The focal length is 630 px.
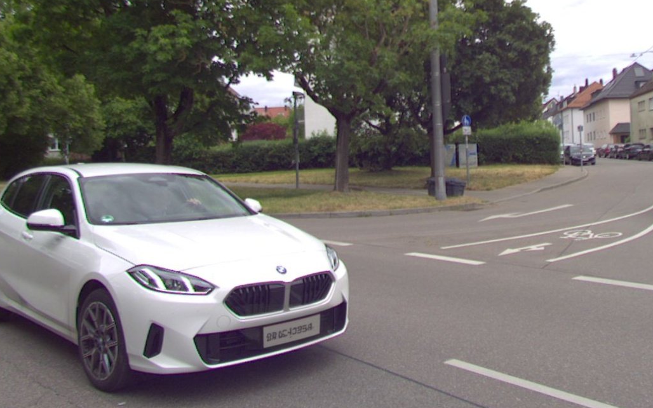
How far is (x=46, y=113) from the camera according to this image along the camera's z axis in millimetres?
37050

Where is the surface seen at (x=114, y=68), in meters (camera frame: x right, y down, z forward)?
(-6.81, -4.27, 21.02)

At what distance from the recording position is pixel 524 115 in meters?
29.4

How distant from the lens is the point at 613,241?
1063 cm

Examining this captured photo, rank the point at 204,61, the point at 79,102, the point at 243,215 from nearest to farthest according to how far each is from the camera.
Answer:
the point at 243,215 < the point at 204,61 < the point at 79,102

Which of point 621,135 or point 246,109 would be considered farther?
point 621,135

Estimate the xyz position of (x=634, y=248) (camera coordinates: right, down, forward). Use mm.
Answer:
(4938, 699, 9826)

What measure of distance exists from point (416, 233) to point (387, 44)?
10133mm

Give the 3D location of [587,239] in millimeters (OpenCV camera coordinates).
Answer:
(4624, 629, 10877)

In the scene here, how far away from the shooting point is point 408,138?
1251 inches

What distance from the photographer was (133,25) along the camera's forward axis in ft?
65.3

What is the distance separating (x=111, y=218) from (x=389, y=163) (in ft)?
96.8

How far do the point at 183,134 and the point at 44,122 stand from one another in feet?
58.5

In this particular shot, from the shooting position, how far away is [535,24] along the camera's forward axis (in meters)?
25.3

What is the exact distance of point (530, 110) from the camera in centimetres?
2747

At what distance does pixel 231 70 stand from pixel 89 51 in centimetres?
500

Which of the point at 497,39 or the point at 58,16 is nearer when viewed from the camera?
the point at 58,16

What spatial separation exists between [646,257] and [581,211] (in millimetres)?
7593

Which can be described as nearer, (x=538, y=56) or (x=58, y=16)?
(x=58, y=16)

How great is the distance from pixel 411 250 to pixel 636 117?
62.6 meters

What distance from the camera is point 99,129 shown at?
1620 inches

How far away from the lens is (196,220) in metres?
5.31

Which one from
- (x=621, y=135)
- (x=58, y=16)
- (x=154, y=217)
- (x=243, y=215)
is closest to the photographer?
(x=243, y=215)
